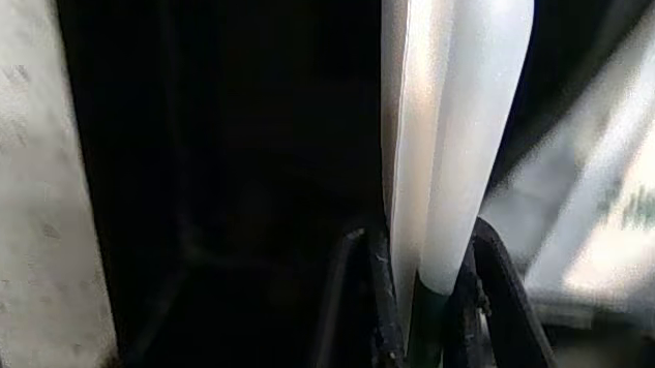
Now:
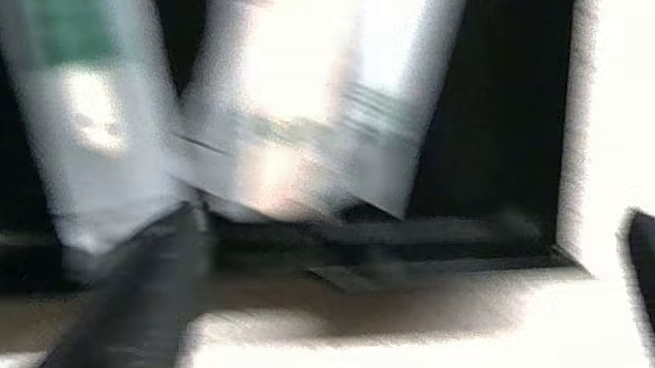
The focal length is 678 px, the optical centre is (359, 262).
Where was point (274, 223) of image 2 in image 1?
[589, 302]
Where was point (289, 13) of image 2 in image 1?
out of view
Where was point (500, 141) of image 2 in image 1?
out of view
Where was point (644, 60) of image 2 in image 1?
out of view
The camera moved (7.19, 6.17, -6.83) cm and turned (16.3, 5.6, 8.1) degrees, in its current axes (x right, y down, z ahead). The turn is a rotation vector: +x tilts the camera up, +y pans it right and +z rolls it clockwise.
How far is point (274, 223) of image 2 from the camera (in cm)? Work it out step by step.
In image 1: (589, 302)
Lens distortion: small
Without the rotation = (589, 302) rotated by (-16.3, -5.6, -8.1) degrees = (544, 470)
Disparity in x = 544 − 274 = 270 px
Pixels from centre = 544 − 359 = 185 px
Depth = (focal length × move right − pixels from centre × move ahead) ÷ disparity = (678 × 7.19 − 185 × (-6.83)) ÷ 270 = (4874.82 − (-1263.55)) ÷ 270 = 6138.37 ÷ 270 = 22.7 cm
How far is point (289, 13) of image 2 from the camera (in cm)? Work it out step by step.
In image 1: out of view, so can't triangulate
Estimated depth ≈ 19.8 cm
